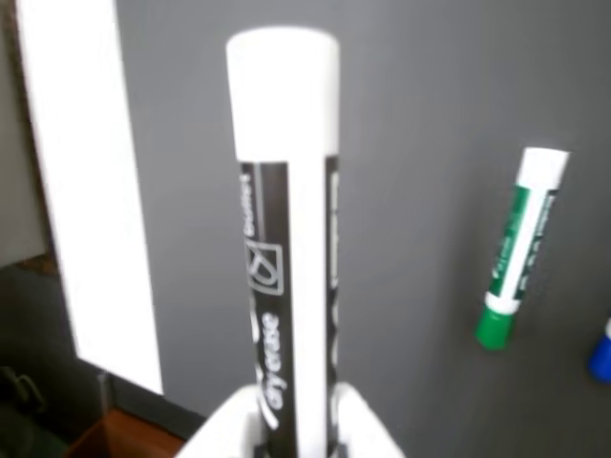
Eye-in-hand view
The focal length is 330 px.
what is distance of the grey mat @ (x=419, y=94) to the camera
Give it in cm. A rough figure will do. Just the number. 18
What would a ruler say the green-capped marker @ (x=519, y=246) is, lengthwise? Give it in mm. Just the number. 109
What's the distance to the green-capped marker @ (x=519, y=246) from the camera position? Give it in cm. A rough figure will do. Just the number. 16
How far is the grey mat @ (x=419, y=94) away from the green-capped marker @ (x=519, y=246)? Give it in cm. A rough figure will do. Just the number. 10
